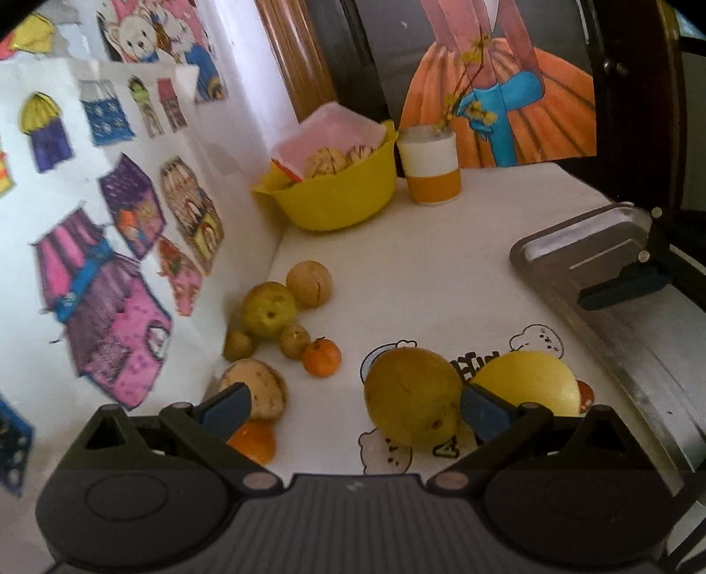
Prompt: Is the width of the green apple-like fruit at (268, 307) above 0.08 metres? (yes/no)
Response: no

Prompt: Where along the depth axis is the green apple-like fruit at (268, 307), counting from the camera? Round it.
Response: 0.27 metres

